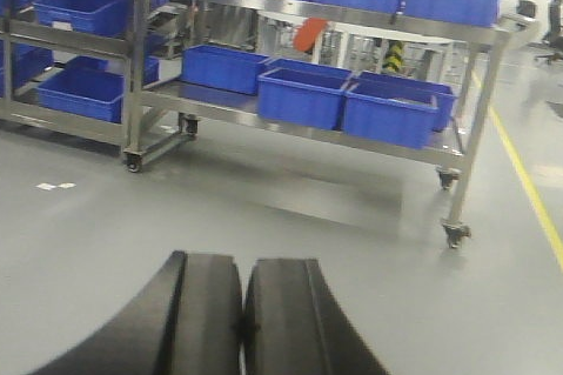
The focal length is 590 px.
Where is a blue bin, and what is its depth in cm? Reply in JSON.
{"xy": [296, 96], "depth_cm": 223.1}
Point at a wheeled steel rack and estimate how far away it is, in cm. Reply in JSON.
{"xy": [450, 152], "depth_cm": 218.2}
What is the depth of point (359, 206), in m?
2.55
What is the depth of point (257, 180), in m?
2.68
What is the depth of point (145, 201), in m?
2.35
